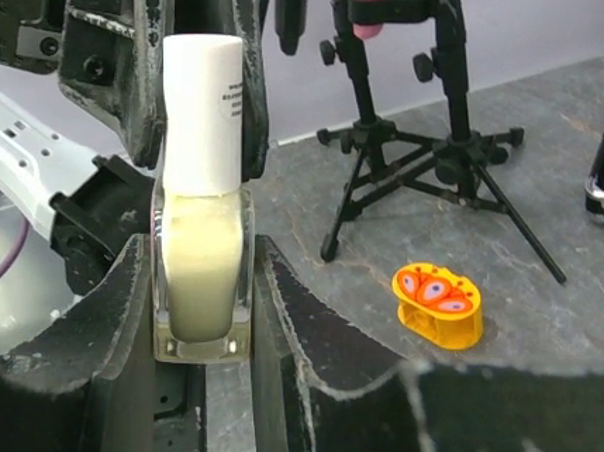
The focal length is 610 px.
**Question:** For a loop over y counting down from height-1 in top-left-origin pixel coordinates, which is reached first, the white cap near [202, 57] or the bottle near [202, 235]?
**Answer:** the bottle

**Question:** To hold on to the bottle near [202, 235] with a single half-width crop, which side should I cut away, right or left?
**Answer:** right

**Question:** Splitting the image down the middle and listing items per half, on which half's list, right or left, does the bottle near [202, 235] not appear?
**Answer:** right

